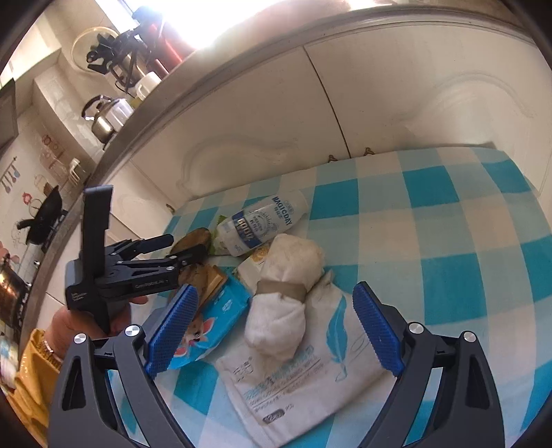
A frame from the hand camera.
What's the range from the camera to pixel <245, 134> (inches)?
11.0
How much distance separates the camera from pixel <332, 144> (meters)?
0.263
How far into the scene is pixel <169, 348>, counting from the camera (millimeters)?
74
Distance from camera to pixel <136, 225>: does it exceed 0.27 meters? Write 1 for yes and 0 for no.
1
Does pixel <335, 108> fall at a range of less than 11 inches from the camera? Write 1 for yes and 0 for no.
1
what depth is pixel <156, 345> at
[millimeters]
65
